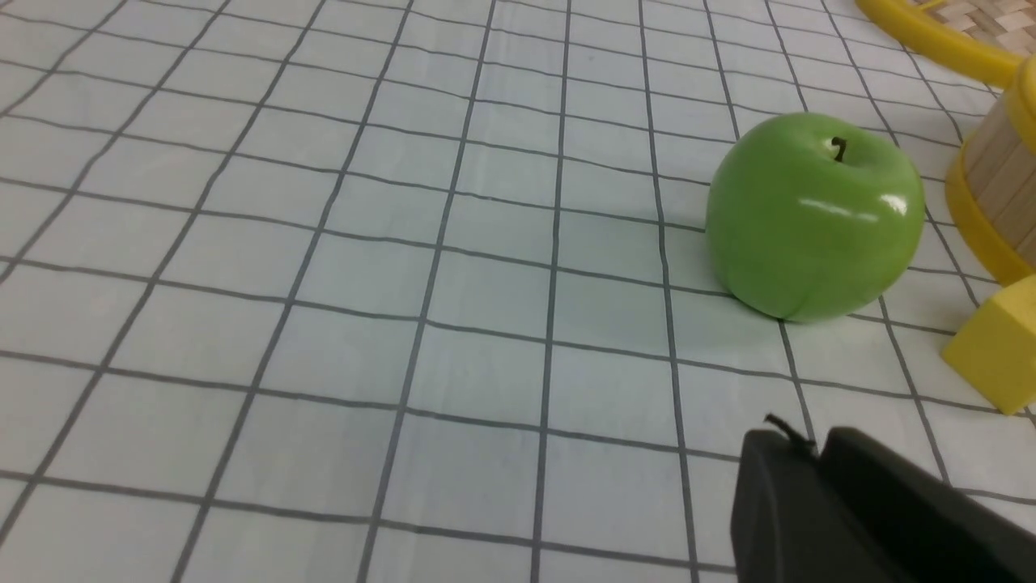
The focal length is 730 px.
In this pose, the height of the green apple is 68 mm.
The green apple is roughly 77 mm across.
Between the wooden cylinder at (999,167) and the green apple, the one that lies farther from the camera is the wooden cylinder.
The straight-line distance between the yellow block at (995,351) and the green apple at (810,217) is 94 mm.
